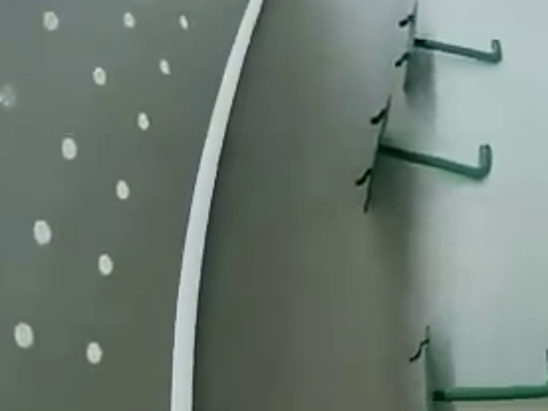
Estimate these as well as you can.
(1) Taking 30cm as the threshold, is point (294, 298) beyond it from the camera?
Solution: No
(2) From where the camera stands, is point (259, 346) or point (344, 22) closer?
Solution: Point (259, 346)
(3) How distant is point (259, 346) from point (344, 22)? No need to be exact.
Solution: 16cm
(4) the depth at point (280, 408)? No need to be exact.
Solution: 13cm
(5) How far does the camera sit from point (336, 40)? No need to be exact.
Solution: 19cm
